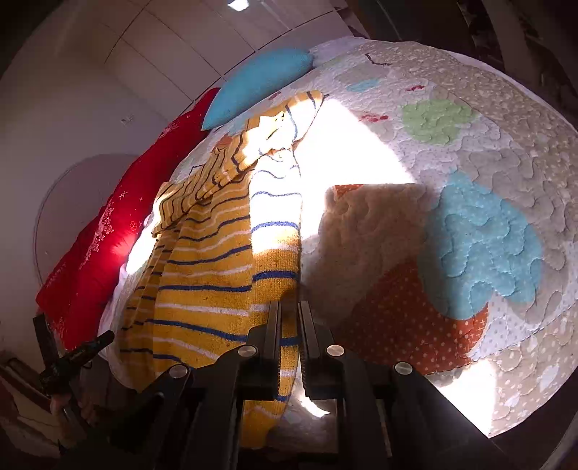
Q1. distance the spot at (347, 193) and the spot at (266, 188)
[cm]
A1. 8 centimetres

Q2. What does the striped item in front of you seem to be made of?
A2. It seems to be made of soft fabric.

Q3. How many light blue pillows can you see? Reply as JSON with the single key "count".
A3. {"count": 1}

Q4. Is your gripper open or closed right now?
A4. It is nearly closed, with just a narrow gap between the fingers.

